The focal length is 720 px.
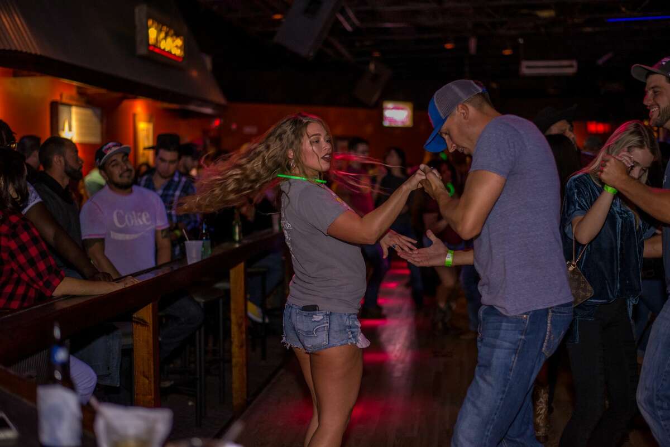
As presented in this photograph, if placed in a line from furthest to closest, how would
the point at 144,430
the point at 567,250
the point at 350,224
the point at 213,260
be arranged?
1. the point at 213,260
2. the point at 567,250
3. the point at 350,224
4. the point at 144,430

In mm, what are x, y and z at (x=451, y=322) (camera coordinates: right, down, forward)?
(1167, 996, 7258)

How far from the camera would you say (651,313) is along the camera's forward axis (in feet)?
14.9

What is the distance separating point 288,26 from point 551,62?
5695 mm

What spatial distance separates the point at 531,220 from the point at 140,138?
9342 millimetres

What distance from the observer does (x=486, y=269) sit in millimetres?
2367

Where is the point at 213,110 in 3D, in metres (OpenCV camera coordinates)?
(-1.92, -1.78, 11.43)

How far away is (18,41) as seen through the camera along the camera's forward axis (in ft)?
20.4

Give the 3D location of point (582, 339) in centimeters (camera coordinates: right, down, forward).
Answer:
(101, 47, 297)

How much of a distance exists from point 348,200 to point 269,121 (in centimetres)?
927

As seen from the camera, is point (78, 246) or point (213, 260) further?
point (213, 260)

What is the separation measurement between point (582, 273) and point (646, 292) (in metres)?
1.36

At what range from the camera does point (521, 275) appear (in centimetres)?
229

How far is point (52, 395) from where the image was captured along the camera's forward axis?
1208 mm

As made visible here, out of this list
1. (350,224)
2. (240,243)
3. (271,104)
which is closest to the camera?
(350,224)

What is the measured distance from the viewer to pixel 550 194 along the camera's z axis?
7.70 feet

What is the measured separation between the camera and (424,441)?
13.0ft

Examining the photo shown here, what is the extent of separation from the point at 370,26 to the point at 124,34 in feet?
17.6

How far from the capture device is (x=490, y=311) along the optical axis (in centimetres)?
238

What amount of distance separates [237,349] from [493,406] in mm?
2494

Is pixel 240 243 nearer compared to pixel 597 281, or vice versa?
pixel 597 281

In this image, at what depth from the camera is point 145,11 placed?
28.9 feet
